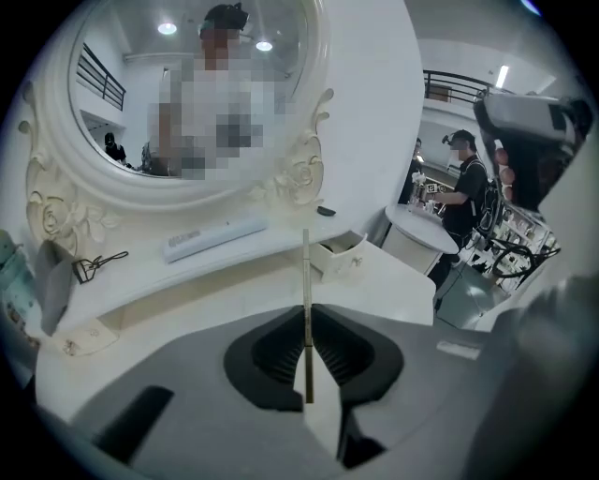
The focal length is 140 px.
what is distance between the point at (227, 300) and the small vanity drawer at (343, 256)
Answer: ~0.236 meters.
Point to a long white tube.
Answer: (215, 235)
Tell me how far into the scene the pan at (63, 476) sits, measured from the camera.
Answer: Pan not visible.
